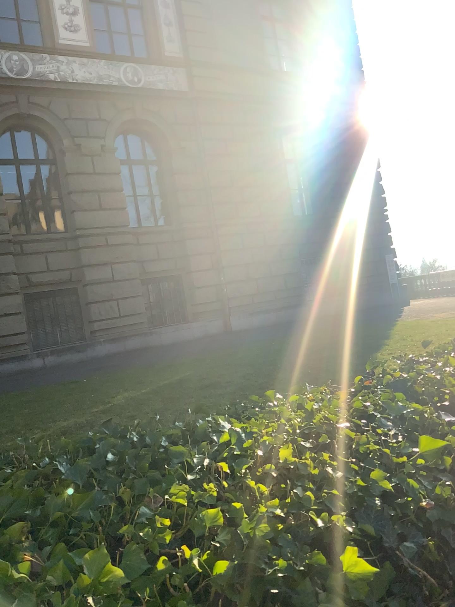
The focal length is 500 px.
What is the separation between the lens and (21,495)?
0.94 meters

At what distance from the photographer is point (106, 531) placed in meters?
0.84

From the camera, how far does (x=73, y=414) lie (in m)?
4.73

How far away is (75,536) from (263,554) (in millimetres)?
308

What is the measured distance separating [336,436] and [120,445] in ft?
1.61

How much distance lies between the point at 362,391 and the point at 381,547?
727mm

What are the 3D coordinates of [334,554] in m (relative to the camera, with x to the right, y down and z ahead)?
(0.18, 0.43, 0.85)

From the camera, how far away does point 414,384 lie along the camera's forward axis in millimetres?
1562

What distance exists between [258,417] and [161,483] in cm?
39

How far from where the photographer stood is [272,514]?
866 millimetres

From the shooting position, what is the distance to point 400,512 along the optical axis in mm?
933

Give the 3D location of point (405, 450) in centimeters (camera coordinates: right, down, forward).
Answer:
(39, 34, 110)

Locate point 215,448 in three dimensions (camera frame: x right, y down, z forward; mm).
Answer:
(-23, 329, 1097)

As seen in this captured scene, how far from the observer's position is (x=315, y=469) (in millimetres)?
1018

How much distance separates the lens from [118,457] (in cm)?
104

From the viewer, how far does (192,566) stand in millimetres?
774
